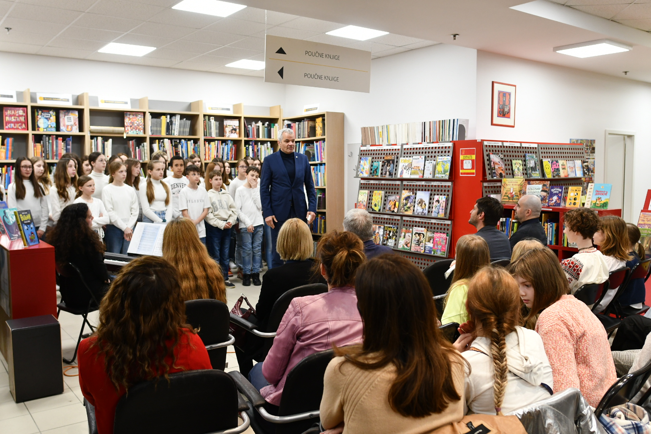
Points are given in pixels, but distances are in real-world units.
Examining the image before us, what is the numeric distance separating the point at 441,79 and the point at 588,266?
4.03 meters

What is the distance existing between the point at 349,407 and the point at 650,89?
9754 mm

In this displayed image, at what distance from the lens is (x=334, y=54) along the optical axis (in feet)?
16.2

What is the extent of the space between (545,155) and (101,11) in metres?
5.43

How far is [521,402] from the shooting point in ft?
4.93

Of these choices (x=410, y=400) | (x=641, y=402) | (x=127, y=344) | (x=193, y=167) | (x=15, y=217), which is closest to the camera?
(x=410, y=400)

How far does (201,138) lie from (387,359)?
25.5 feet

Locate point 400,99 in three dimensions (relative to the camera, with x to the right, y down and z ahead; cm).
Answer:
(109, -171, 732)

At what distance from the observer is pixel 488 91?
622 cm

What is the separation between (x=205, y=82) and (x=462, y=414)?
852 centimetres

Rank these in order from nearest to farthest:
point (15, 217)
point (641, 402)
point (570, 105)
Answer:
point (641, 402)
point (15, 217)
point (570, 105)

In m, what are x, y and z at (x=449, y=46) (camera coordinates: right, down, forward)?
(1.61, -2.21, 6.51)

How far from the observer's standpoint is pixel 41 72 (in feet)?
24.7

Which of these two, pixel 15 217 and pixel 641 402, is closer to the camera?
pixel 641 402

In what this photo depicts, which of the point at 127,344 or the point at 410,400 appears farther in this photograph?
the point at 127,344

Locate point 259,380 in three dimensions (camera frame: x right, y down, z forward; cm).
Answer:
(-30, 76, 232)

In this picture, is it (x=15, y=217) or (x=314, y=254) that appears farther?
(x=314, y=254)

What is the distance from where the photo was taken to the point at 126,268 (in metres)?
1.64

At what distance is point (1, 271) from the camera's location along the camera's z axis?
358 centimetres

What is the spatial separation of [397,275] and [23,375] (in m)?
2.93

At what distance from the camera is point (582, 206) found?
17.8ft

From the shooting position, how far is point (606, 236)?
12.0 ft

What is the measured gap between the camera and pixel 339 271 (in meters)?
1.98
